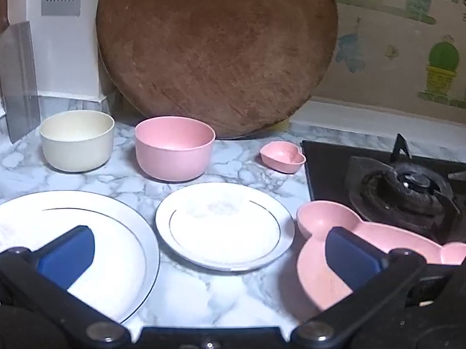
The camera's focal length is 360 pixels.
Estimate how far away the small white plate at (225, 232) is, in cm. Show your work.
Real span: about 15.6 cm
Edges: (155, 217), (292, 238)
Span in the image = sqrt((292 - 155)^2 + (238 - 217)^2) = 139 px
Distance from the camera = focal length * real span / span in the image = 360 * 15.6 / 139 = 40.4 cm
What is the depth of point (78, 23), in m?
0.556
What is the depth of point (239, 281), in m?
0.336
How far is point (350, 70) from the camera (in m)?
0.674
